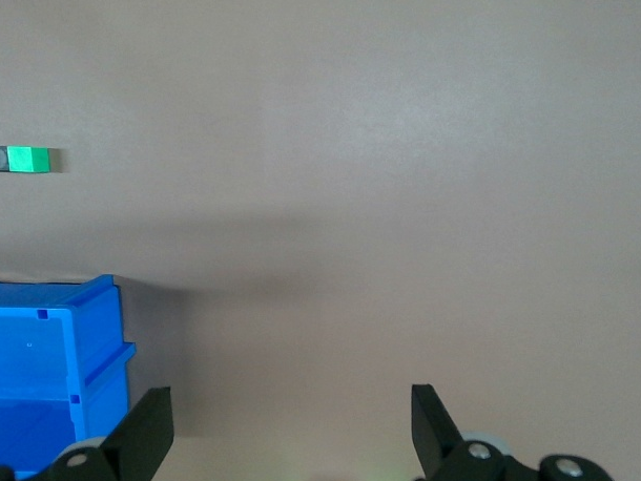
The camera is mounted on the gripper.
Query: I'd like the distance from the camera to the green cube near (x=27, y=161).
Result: 56.3 centimetres.
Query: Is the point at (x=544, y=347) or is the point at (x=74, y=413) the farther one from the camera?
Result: The point at (x=544, y=347).
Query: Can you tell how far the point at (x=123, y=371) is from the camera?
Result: 65.4 centimetres.
